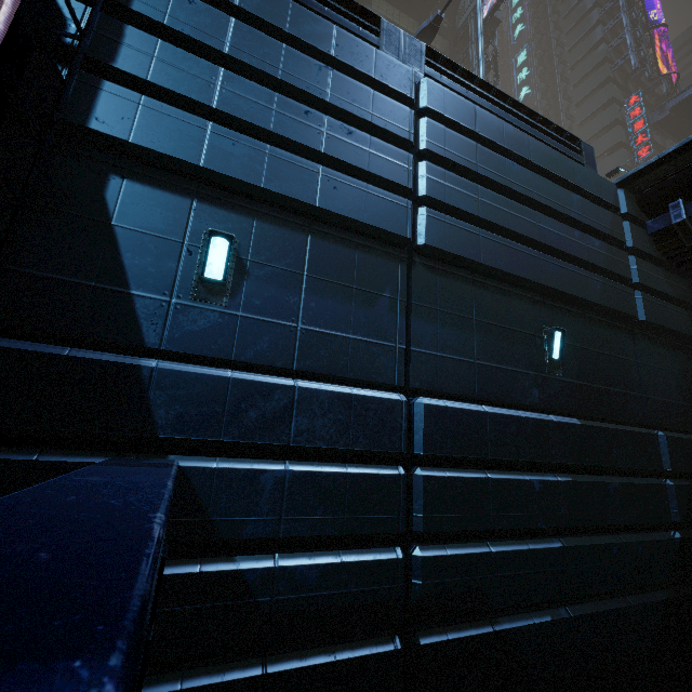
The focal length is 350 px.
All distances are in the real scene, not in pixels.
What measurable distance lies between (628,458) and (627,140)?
4604cm

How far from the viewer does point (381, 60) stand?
6.00m

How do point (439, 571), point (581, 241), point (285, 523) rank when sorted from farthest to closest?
point (581, 241)
point (439, 571)
point (285, 523)

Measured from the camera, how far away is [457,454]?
4855 millimetres

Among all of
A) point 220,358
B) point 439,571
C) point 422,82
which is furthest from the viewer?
point 422,82

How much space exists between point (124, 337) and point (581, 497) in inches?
276

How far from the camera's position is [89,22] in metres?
3.94

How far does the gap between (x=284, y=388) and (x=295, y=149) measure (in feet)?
11.2

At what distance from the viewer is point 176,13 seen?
4539mm

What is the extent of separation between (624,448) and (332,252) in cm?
644

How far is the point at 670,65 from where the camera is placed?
4088 cm

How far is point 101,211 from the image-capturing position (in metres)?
3.85

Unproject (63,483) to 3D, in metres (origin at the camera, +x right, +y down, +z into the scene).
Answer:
(-1.35, 0.66, 1.65)

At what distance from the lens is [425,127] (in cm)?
611

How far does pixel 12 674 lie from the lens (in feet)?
1.33

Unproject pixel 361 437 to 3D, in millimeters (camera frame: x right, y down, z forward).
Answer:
(196, 1140, 4316)

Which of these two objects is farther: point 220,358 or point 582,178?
point 582,178

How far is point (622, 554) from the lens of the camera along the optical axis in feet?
19.0

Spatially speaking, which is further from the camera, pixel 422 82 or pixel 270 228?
pixel 422 82

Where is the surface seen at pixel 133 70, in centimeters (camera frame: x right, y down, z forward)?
(-254, -329, 413)

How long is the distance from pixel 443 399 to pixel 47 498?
196 inches

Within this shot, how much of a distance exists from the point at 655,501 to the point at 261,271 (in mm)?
8153

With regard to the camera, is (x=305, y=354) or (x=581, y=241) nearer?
(x=305, y=354)
